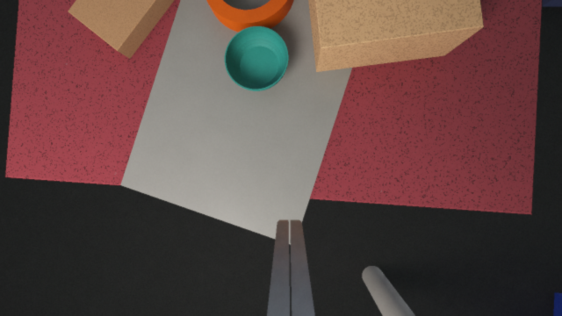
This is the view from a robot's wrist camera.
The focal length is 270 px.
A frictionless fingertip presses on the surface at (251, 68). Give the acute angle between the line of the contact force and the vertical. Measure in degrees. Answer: about 0°
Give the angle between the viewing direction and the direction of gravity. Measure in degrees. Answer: about 4°
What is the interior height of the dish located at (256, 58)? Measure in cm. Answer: about 2.2 centimetres
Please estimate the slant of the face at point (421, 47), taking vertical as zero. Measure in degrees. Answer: about 0°
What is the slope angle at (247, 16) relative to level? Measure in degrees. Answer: about 0°
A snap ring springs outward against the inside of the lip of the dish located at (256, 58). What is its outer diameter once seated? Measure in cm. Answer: about 6.8 centimetres
